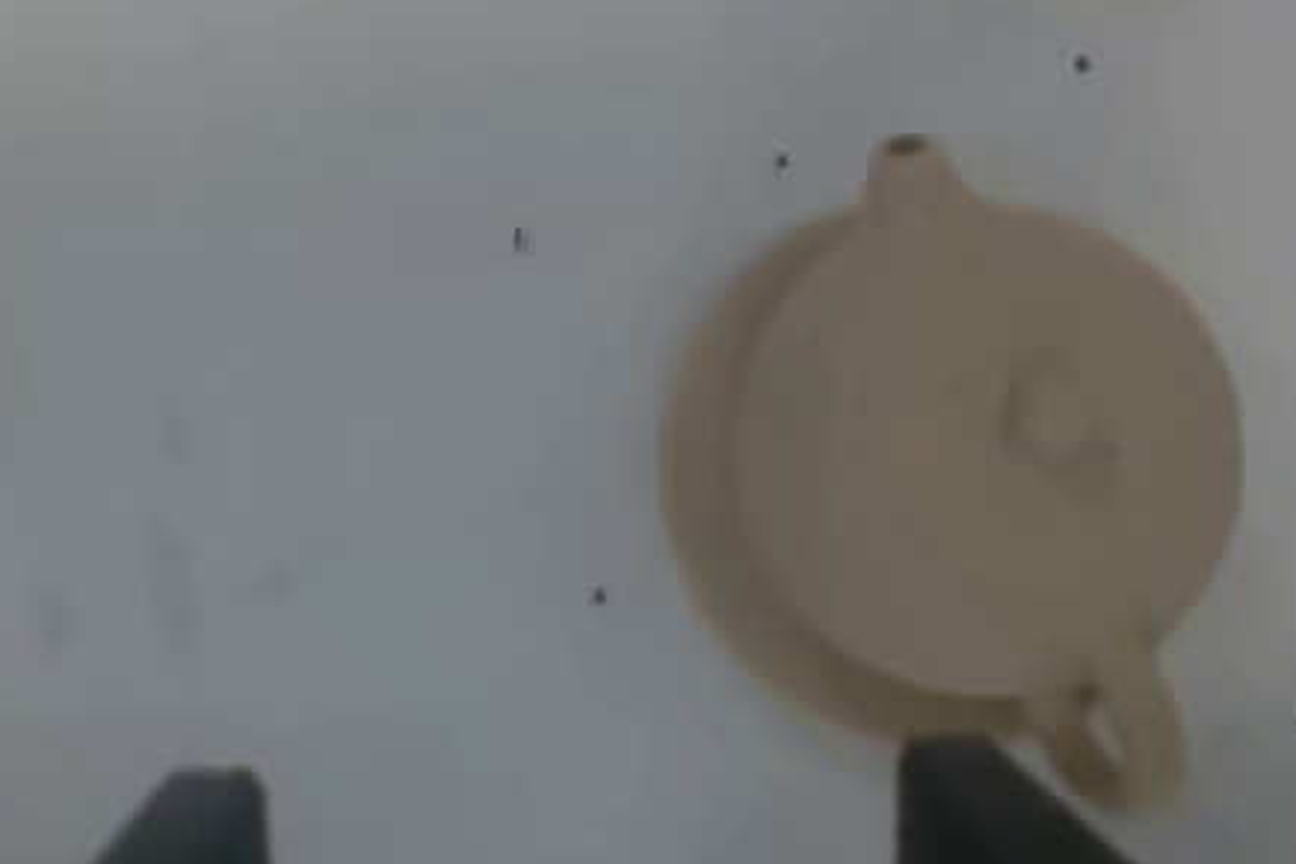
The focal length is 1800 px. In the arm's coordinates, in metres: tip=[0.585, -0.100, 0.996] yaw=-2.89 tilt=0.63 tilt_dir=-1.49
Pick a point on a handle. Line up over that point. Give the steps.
Handle: pixel (1051, 717)
Spot straight below the gripper: (312, 796)
Offset right in the image ≈ 0.131 m
Offset up in the image ≈ 0.015 m
Image right, in the arm's axes = (cos(yaw), sin(yaw)) = (cos(-2.89), sin(-2.89)) = (-0.969, -0.249)
Image up, in the arm's axes = (-sin(yaw), cos(yaw)) = (0.249, -0.969)
Move = offset right × image right + offset up × image up = 0.131 × (-0.969, -0.249) + 0.015 × (0.249, -0.969) = (-0.123, -0.047) m
Goal = tip + move = (0.585, -0.100) + (-0.123, -0.047) = (0.462, -0.147) m
Distance to move = √((-0.123)² + (-0.047)²) = 0.132 m
Lined up to begin with (within 0.02 m)? 0.132 ≥ 0.02, so no
